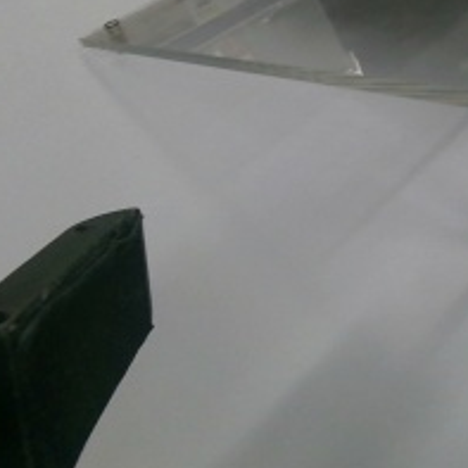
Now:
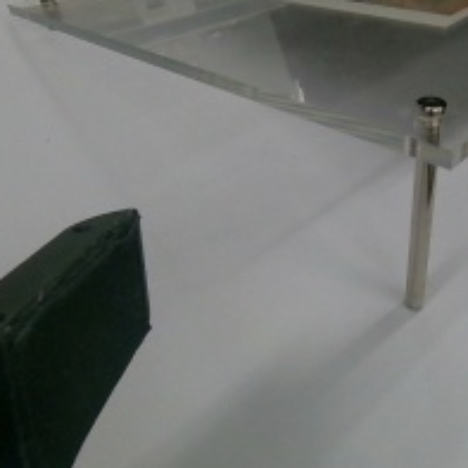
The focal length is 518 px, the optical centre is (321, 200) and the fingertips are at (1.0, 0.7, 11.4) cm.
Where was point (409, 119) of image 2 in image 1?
out of view
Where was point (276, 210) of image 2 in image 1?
[360, 184]
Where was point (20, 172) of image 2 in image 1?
[118, 190]
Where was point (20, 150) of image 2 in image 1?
[114, 171]
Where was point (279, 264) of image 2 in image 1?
[370, 235]
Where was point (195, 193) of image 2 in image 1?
[278, 182]
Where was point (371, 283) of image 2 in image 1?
[465, 239]
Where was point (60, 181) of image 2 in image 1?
[153, 193]
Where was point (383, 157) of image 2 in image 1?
[458, 115]
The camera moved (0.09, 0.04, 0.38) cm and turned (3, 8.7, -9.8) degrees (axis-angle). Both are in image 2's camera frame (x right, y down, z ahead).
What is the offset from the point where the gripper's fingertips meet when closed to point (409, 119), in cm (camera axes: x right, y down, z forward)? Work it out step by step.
Match in image 1: out of view, so can't triangulate
Estimated depth ≈ 10.7 cm
Right of the camera = (x - centre x) * depth / focal length = (409 - 321) * 10.7 / 518 = 1.8 cm
Down from the camera = (y - centre y) * depth / focal length = (119 - 200) * 10.7 / 518 = -1.7 cm
From the fingertips = (right, down, depth) - fingertips = (1.8, -1.7, 10.7) - (1.0, 0.7, 11.4) = (0.8, -2.4, -0.7) cm
If I closed now, would that point be between the fingertips? no
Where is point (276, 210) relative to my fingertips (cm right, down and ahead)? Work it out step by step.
Match in image 1: (360, 184)
Lens distortion: small
Corrected for the turn = (360, 184) rotated by (-3, -8.7, 9.8) degrees = (281, 211)
Disparity in x = 281 - 276 = 5 px, too small to triangulate
Estimated depth ≈ 18.9 cm
Right of the camera = (x - centre x) * depth / focal length = (276 - 321) * 18.9 / 518 = -1.6 cm
Down from the camera = (y - centre y) * depth / focal length = (210 - 200) * 18.9 / 518 = 0.4 cm
From the fingertips = (right, down, depth) - fingertips = (-1.6, 0.4, 18.9) - (1.0, 0.7, 11.4) = (-2.6, -0.3, 7.5) cm
If I closed now, would that point be between the fingertips? no
